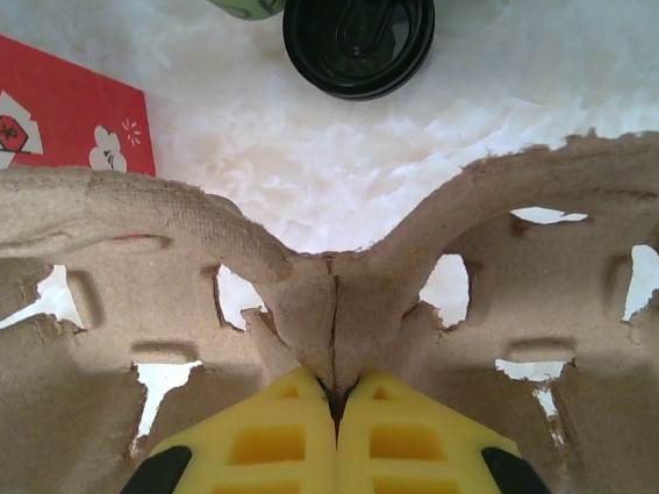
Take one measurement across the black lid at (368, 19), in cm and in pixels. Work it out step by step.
True span ≈ 9.0 cm
Endpoints: (284, 19), (434, 19)
Span in pixels = 434 − 284 = 150 px
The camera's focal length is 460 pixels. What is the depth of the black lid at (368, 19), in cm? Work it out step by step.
Distance from the camera = focal length × true span / span in pixels = 460 × 9.0 / 150 = 27.6 cm
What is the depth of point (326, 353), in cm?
8.4
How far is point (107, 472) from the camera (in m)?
0.117
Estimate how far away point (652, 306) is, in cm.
10.8
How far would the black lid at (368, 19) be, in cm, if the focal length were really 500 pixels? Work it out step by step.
Distance from the camera = focal length × true span / span in pixels = 500 × 9.0 / 150 = 30.0 cm
